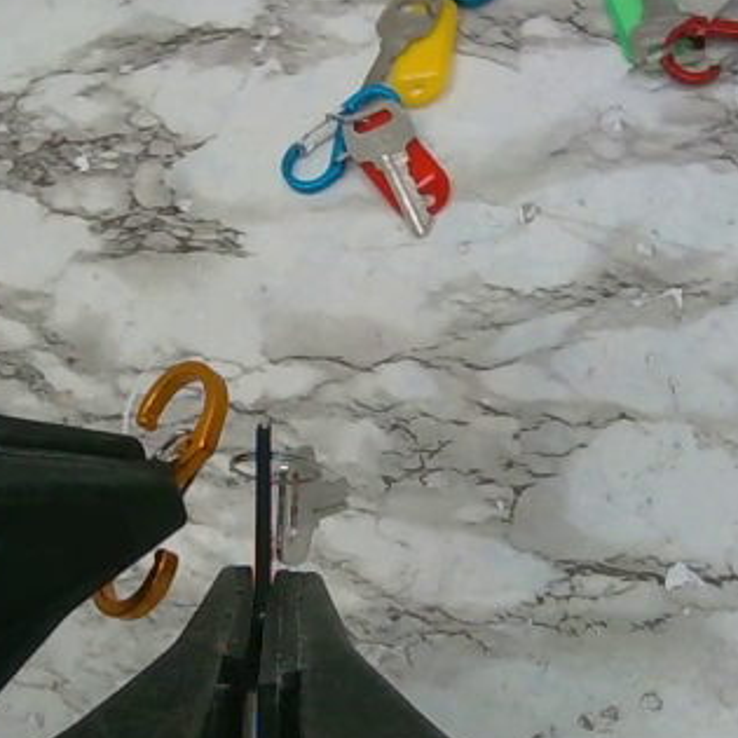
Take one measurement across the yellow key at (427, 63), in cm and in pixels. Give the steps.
Actual span ~ 3.6 cm
Opposite edges: (403, 99), (456, 22)
Apparent span = sqrt((456 - 403)**2 + (99 - 22)**2) = 93 px
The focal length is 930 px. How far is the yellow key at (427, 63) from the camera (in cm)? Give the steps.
Depth = focal length * actual span / apparent span = 930 * 3.6 / 93 = 36.0 cm
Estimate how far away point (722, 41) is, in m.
0.32
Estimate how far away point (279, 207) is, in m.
0.35
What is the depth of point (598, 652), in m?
0.27
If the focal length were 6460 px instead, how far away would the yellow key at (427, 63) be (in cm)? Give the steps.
Depth = focal length * actual span / apparent span = 6460 * 3.6 / 93 = 250.1 cm
